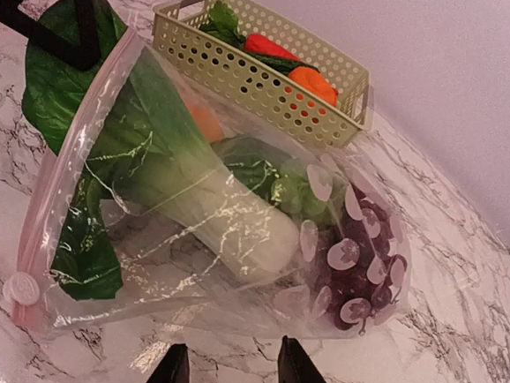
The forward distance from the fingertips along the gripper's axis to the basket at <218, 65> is 0.305 m.
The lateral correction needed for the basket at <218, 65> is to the left.
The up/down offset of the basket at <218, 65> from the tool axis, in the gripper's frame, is 0.083 m up.
